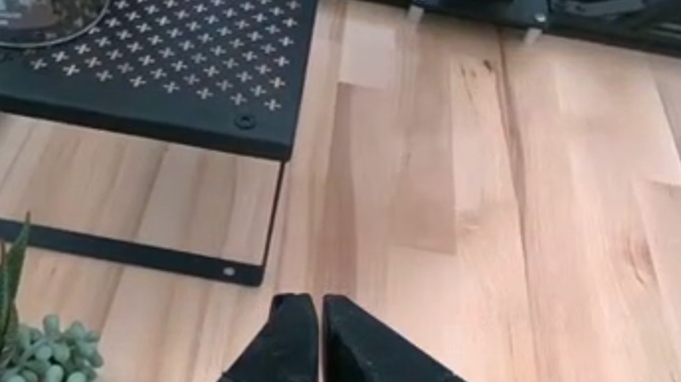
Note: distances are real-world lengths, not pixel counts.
Between the spot at [662, 250] and the spot at [476, 379], how far is it? Answer: 7.4 inches
which of the rack at [137, 44] and the spot at [662, 250] does the camera see from farther away Answer: the spot at [662, 250]
whether the spot at [626, 291] is farther from the viewer than the spot at [359, 0]
(Y/N) Answer: N
Can you tell how far the spot at [394, 2] is from the camera? Answer: 24.1 inches
Of the spot at [656, 99] and the spot at [387, 210], which one is farther from the camera? Answer: the spot at [656, 99]
I'd like the distance from the camera to the spot at [476, 379]. Answer: 15.2 inches
Estimate how far the spot at [359, 0] lies from the rack at [137, 44] in the physical scene. Answer: 13.3 inches
Find the real distance, not the image one, between the spot at [394, 2] and the spot at [656, 99]. Answer: 9.6 inches
